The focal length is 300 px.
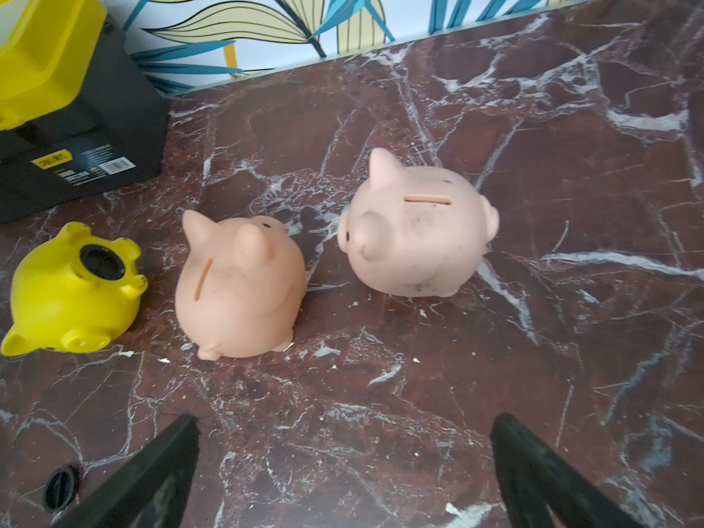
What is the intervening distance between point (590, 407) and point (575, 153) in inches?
8.94

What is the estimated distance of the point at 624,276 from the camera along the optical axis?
0.262 metres

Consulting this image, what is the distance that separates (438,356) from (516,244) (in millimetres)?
126

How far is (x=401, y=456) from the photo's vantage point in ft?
0.804

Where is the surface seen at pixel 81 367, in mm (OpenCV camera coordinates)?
(-316, 113, 335)

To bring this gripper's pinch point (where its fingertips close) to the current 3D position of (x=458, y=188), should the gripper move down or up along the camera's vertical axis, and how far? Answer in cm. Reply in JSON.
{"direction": "up", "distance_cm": 9.9}

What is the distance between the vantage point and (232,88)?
46.7 cm

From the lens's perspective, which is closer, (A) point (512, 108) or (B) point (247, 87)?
(A) point (512, 108)

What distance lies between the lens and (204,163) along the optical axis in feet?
1.370

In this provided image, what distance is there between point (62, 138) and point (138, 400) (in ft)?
1.006

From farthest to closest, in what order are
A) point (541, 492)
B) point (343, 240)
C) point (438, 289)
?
1. point (343, 240)
2. point (438, 289)
3. point (541, 492)

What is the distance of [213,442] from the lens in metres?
0.277

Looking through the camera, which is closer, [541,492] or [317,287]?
[541,492]

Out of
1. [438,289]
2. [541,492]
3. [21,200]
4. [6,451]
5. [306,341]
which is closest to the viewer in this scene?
[541,492]

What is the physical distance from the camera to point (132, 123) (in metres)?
0.385

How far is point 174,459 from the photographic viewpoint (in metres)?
0.082

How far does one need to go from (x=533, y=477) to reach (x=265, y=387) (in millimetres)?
253

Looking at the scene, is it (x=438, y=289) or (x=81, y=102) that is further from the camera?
(x=81, y=102)

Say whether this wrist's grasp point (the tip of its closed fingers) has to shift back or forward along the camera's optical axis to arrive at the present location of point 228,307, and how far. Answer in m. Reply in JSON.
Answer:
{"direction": "forward", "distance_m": 0.123}

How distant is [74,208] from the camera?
440 mm

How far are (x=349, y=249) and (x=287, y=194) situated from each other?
0.165 meters

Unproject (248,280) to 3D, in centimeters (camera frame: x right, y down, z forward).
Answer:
(-7.9, 1.1, 22.4)

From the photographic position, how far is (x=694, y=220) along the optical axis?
0.267m

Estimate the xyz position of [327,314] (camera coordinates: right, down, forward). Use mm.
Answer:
(-25, 48, 300)

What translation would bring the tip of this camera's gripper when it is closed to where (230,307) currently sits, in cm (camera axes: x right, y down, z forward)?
(-8.9, -1.9, 12.4)

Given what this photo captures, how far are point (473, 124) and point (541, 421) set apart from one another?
289 mm

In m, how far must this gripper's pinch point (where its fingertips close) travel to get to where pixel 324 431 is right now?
0.190
